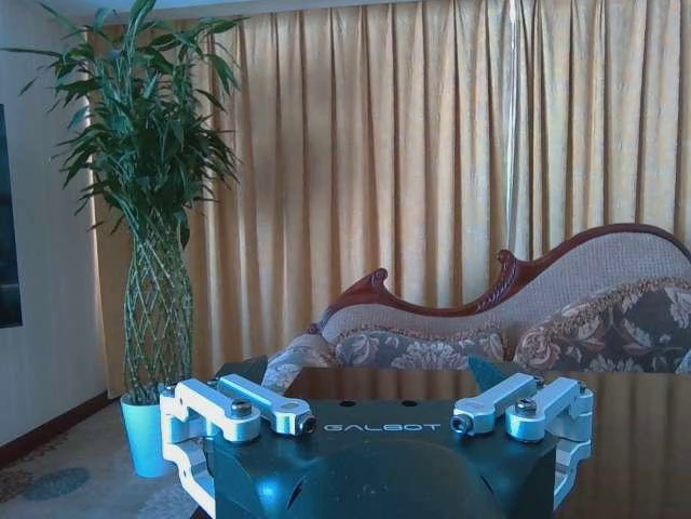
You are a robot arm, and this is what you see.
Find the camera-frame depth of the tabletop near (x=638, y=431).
53 cm
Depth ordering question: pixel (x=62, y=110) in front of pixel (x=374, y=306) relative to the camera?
nope
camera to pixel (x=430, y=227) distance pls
246 cm
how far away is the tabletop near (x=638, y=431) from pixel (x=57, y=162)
283 cm
